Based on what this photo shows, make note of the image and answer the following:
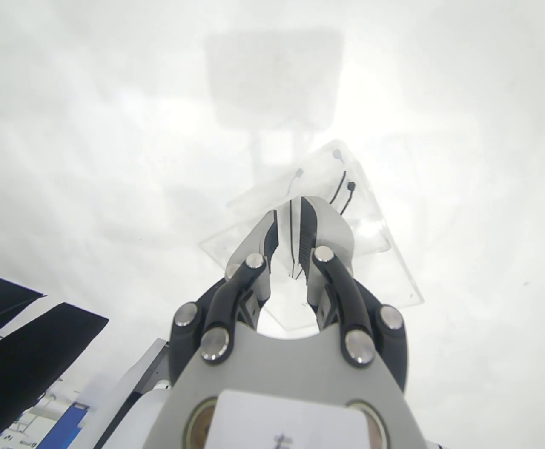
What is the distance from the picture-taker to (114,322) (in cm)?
27.0

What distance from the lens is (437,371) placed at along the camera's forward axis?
216mm

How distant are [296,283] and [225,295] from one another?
113mm

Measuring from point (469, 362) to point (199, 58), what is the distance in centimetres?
34.9

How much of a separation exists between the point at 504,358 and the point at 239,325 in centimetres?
28.4

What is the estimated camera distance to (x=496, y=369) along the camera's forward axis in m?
0.20

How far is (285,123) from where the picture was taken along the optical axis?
10.7 centimetres

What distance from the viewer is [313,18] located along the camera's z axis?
0.276 feet

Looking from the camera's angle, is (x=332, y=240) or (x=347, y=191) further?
(x=347, y=191)

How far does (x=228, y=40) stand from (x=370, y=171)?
10.1cm

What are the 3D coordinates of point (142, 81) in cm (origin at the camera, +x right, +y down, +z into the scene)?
(-8.1, -7.1, 10.5)

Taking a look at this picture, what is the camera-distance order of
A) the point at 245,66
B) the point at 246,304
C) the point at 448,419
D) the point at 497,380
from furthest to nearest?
the point at 448,419 > the point at 497,380 > the point at 245,66 > the point at 246,304

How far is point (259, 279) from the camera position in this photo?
0.08m

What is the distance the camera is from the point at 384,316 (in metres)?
0.07

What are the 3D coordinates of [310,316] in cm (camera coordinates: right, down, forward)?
(2.2, 11.1, 19.7)

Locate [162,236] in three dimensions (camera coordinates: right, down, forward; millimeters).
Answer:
(-111, 23, 166)

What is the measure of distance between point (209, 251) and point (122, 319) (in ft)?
0.71

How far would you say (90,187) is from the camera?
148mm

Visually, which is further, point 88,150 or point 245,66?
point 88,150

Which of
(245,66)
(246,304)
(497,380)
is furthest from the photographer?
(497,380)

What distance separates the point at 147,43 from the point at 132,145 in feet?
0.20

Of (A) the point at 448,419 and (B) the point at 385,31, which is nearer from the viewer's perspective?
(B) the point at 385,31

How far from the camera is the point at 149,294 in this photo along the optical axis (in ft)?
0.72
